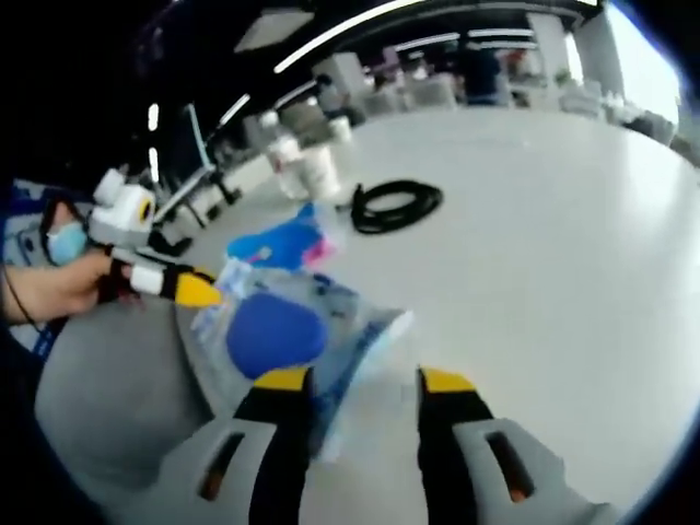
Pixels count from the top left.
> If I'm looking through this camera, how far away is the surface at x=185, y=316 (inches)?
approximately 10.4 inches
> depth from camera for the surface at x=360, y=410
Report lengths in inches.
approximately 4.7 inches
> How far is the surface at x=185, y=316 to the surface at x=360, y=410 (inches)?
approximately 11.6 inches
